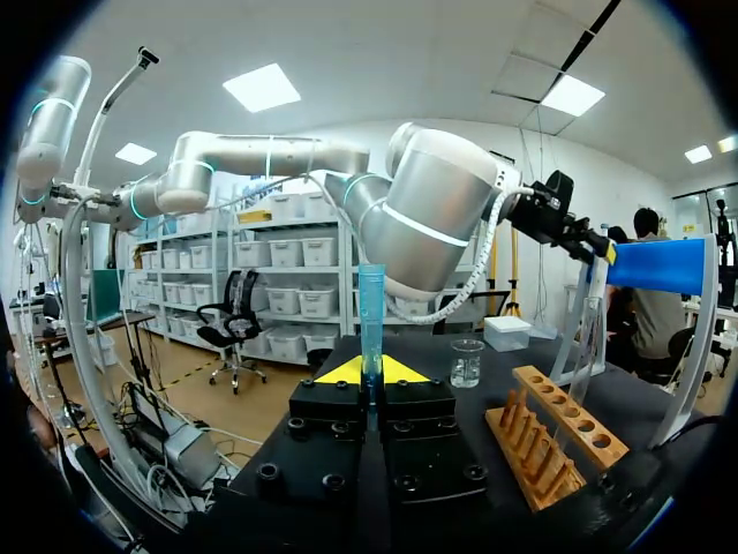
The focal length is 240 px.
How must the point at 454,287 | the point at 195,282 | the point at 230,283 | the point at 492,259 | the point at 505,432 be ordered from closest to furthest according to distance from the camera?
1. the point at 505,432
2. the point at 492,259
3. the point at 230,283
4. the point at 454,287
5. the point at 195,282

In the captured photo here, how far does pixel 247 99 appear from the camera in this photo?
1.717 metres

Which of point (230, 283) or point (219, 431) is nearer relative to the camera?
point (219, 431)

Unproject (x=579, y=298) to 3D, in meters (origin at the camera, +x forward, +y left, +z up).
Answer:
(0.322, -0.374, -0.051)

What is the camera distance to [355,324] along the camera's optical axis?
2.038 metres

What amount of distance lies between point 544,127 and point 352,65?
2.360 meters

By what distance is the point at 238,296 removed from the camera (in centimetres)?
184.5

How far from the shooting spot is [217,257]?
2.209m

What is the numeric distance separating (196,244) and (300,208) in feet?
5.513

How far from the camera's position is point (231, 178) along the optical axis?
2640 millimetres

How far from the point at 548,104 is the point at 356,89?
1.987 metres

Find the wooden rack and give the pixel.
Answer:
(554, 443)

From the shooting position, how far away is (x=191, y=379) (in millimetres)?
1558

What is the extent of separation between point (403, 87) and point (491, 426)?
8.157ft

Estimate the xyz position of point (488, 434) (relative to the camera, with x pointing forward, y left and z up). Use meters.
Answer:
(0.256, -0.161, -0.231)

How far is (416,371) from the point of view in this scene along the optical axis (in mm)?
505

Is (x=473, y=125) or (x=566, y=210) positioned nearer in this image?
(x=566, y=210)

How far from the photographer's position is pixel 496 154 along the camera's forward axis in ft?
5.083
